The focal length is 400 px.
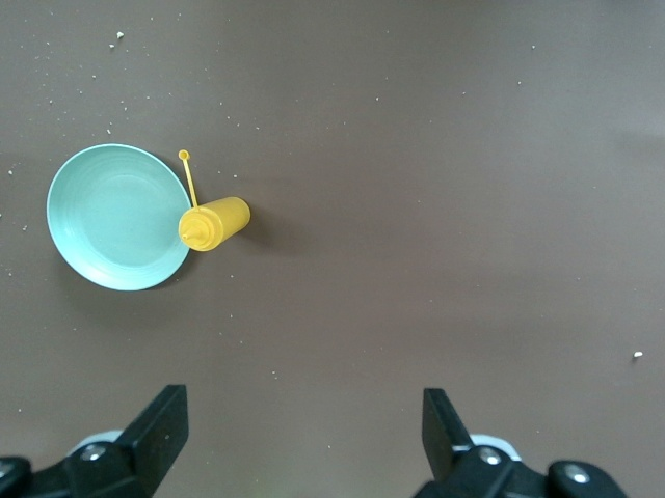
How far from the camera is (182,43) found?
0.513m

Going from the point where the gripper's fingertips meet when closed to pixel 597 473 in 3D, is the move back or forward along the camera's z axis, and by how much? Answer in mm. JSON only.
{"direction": "back", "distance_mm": 71}

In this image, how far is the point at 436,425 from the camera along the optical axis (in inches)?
4.99

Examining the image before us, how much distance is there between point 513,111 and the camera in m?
0.525

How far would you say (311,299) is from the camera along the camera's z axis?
1.898 ft

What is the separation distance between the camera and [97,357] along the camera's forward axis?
60.2cm

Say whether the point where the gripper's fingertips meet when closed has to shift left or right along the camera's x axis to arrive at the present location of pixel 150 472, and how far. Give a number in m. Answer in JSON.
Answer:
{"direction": "left", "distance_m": 0.045}

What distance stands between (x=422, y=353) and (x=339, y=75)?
0.406 m

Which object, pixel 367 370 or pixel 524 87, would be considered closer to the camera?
pixel 524 87

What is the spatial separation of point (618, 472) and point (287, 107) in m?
0.751

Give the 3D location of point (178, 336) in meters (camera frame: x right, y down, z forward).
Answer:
(-0.233, 0.127, 0.594)

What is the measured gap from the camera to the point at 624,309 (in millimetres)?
578

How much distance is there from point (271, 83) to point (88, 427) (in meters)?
0.592

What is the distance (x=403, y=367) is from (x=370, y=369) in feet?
0.163

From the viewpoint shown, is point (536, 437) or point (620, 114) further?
point (536, 437)

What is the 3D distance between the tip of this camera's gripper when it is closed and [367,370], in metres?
0.457

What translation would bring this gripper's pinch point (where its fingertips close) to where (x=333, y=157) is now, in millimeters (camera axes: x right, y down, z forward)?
(8, -185, 375)

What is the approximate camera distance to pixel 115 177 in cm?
54.3

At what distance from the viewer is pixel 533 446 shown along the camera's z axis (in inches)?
24.56

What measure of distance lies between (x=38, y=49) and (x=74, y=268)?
28.8 centimetres

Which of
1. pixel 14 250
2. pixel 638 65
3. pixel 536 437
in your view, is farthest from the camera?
pixel 536 437

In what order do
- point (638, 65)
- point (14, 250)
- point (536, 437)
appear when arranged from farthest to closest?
point (536, 437)
point (14, 250)
point (638, 65)

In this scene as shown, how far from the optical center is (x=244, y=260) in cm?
56.9

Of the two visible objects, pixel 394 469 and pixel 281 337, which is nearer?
pixel 281 337

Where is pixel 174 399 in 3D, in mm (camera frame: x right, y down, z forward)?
(-55, 51, 137)

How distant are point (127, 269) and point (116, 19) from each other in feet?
1.073

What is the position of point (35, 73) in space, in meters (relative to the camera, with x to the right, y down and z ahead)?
(-0.392, -0.233, 0.522)
